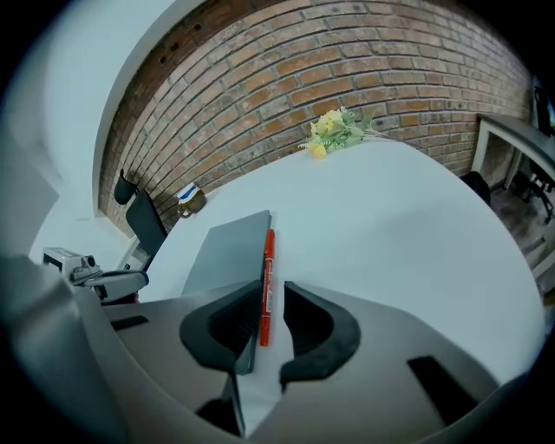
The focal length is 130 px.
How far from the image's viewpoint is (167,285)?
0.739ft

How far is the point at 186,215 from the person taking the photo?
0.403 m

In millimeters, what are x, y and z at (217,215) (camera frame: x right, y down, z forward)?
(-158, -8, 339)

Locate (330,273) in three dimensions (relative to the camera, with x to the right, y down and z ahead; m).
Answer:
(0.057, 0.057, 0.123)

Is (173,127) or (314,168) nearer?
(314,168)

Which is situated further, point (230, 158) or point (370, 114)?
point (230, 158)

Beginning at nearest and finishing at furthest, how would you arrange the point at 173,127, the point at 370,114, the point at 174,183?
the point at 370,114
the point at 173,127
the point at 174,183

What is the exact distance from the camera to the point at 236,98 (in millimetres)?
372

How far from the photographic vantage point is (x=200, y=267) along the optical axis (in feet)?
0.659

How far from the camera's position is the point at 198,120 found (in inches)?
16.91

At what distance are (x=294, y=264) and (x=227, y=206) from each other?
0.262 m

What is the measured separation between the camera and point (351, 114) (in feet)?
0.890

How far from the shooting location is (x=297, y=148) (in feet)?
1.624

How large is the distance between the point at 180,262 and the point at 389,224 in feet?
1.297

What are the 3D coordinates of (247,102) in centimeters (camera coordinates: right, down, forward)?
(-10.2, -42.6, 38.5)

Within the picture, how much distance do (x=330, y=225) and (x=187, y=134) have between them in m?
0.682

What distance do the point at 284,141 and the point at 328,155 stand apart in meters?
0.256

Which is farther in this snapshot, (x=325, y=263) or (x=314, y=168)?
(x=314, y=168)

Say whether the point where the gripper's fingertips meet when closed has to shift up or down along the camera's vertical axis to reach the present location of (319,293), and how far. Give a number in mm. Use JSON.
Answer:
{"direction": "down", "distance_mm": 24}

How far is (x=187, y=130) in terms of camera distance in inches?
17.95

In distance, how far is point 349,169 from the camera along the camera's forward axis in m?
0.223

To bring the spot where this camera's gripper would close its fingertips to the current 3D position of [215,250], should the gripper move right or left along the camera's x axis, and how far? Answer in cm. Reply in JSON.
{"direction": "left", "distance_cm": 9.9}

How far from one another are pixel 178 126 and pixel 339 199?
71.0 centimetres

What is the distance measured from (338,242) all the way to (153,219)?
961 mm

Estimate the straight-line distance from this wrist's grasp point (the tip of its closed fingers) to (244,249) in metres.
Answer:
0.090

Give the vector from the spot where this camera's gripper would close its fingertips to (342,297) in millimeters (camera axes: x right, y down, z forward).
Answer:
(75, 27, 5)

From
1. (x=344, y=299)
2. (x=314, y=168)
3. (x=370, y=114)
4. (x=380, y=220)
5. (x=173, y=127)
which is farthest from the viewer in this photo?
(x=173, y=127)
